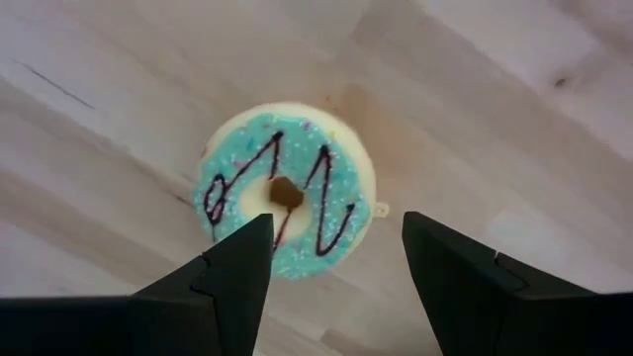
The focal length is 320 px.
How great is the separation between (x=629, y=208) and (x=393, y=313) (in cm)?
13.1

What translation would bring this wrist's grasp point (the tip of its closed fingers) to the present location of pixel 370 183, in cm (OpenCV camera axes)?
(1.2, -1.5, 2.5)

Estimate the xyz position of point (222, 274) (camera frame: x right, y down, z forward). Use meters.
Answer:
(-0.019, 0.020, 0.065)

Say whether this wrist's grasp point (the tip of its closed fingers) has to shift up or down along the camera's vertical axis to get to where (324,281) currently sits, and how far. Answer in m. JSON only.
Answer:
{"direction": "down", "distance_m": 0.040}

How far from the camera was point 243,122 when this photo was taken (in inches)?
5.04

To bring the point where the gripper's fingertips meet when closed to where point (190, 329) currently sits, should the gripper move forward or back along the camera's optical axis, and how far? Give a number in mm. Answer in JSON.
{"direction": "back", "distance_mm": 61}

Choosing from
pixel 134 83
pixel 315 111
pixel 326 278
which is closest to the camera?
pixel 315 111

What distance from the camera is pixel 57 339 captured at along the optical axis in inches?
1.32

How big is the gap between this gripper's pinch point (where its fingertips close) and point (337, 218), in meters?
0.027

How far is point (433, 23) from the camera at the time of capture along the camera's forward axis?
0.139 metres

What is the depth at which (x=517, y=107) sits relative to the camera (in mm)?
148

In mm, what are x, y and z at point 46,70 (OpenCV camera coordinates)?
(-127, -50, 151)

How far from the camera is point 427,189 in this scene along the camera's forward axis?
0.528 feet

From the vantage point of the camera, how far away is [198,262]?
7.0 cm

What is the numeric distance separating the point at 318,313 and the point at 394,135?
11.0 cm

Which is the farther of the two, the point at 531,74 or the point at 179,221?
the point at 179,221

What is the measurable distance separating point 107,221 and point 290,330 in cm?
12.0

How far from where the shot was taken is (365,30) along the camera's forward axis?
0.141m

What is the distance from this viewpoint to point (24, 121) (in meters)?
0.158

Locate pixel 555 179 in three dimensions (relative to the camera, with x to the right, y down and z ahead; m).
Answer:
(0.118, 0.002, 0.157)

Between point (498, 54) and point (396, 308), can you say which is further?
point (396, 308)

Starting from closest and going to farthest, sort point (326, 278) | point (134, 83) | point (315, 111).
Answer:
point (315, 111) → point (134, 83) → point (326, 278)

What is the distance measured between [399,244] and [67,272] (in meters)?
0.188

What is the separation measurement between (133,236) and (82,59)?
9.2 centimetres

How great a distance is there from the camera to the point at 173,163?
162 millimetres

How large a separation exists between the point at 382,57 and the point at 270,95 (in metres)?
0.054
